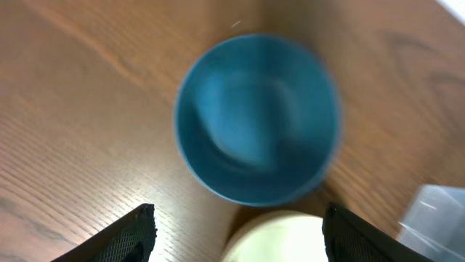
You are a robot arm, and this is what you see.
<question>Width of the blue bowl greater than 9.6 centimetres?
Options: Yes | No</question>
<answer>Yes</answer>
<question>I'd like the distance from the camera to the blue bowl.
Options: 30 centimetres | 55 centimetres</question>
<answer>30 centimetres</answer>
